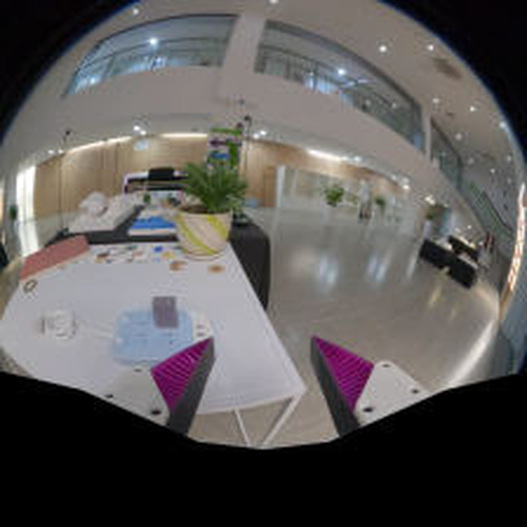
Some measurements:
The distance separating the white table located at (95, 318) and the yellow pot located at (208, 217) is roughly 38.3cm.
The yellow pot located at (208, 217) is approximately 15.3cm in width.
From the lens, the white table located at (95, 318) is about 29.5cm away.
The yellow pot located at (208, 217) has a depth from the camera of 52.9cm.
